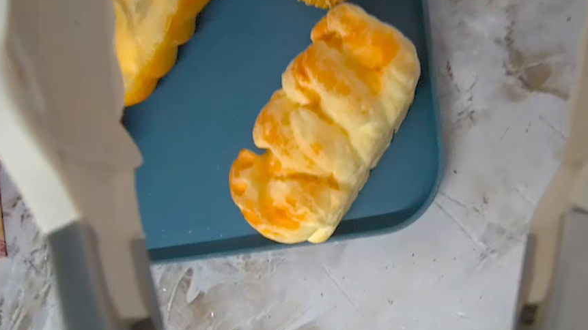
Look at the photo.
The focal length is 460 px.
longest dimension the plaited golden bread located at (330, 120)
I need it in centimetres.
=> 10.7 centimetres
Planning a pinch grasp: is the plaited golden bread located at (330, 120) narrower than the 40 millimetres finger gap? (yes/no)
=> no
